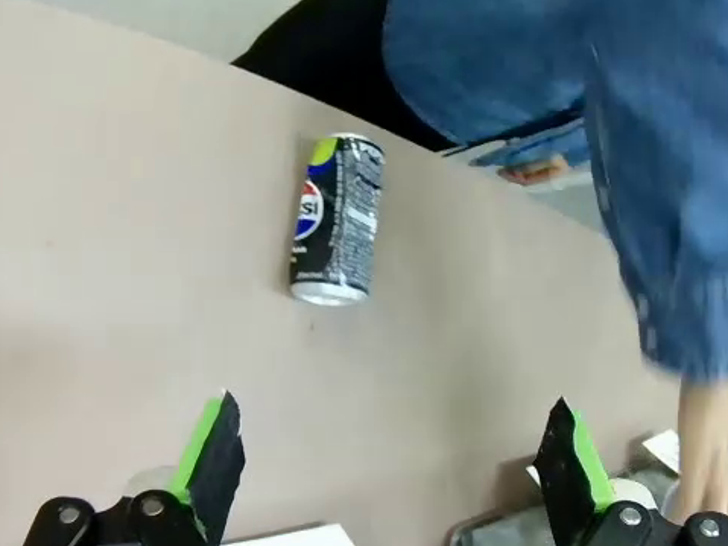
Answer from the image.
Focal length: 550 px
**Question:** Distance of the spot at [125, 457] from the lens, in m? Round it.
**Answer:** Approx. 0.30 metres.

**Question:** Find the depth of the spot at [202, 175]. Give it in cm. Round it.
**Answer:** Approx. 35 centimetres.

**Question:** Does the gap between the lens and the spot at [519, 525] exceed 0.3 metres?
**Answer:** Yes.

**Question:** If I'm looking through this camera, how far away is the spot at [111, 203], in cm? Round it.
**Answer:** Approx. 31 centimetres.

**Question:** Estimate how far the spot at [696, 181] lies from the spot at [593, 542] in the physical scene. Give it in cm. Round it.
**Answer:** Approx. 25 centimetres.

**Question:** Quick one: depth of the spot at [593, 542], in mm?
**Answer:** Approx. 88 millimetres.

